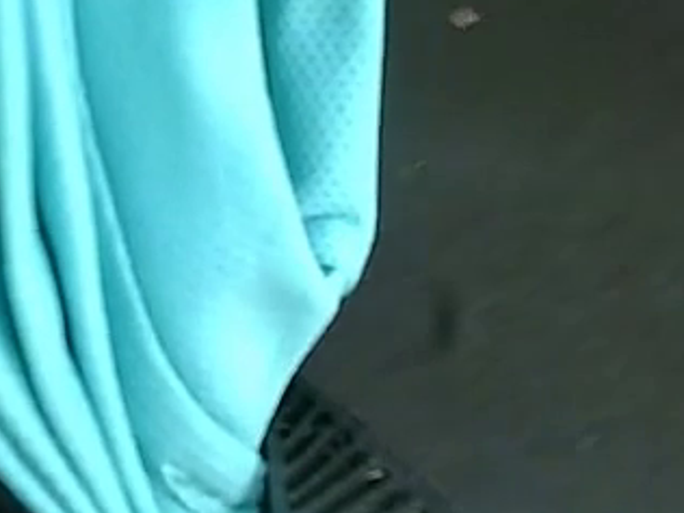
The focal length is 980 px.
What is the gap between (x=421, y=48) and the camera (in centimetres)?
18.6

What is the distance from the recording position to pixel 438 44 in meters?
0.19

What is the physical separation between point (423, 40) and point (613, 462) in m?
0.09

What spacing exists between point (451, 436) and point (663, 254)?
0.187 ft

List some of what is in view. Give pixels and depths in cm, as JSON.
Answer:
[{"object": "black cloth table", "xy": [654, 143], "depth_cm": 20.2}]

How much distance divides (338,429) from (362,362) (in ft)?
0.20

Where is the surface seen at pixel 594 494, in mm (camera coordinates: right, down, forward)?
(45, 43, 188)

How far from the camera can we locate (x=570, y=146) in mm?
195

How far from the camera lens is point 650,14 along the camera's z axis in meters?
0.20

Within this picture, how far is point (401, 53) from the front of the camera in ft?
0.60

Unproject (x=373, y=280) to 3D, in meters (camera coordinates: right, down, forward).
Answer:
(0.005, 0.004, 0.177)

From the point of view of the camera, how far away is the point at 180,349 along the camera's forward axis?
0.341 feet

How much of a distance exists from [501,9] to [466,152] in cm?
3.0

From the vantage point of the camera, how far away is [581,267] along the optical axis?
0.19 m

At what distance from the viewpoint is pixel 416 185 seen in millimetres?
182
